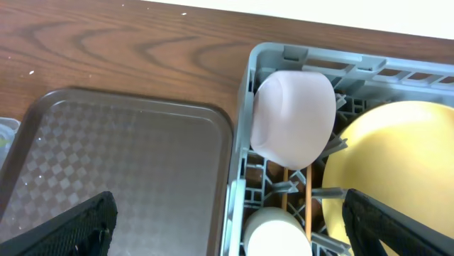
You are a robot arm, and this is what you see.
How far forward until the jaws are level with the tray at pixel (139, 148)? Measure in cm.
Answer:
~21.8 centimetres.
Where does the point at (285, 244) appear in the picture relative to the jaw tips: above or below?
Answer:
Below.
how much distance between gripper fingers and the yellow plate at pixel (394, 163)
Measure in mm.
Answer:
~224 millimetres.
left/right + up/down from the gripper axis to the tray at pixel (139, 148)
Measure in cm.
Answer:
Left 12.6 centimetres, down 9.5 centimetres.
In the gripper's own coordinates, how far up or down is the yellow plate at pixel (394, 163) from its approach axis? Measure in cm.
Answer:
Down 6.1 centimetres.
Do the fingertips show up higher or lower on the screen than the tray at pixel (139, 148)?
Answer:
Lower.
